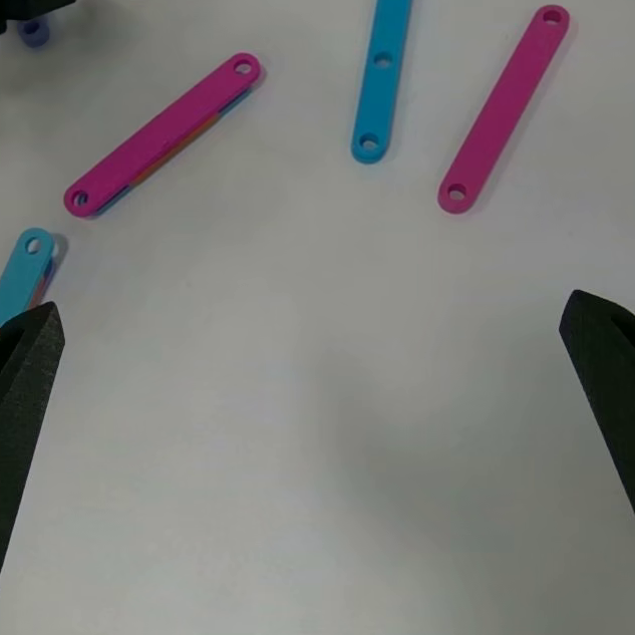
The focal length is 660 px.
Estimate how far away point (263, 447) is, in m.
0.298
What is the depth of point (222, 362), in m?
0.314
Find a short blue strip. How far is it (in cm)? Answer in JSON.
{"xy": [381, 66], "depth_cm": 34.1}
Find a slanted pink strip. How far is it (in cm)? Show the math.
Location: (163, 134)
Endpoints: (70, 212), (258, 60)
Size in pixels = √((258 - 70)² + (212 - 60)²) = 242 px
Physical size ≈ 12.9 cm
Depth = focal length × physical size / size in pixels = 660 × 12.9 / 242 = 35.2 cm
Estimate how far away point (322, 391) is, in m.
0.302
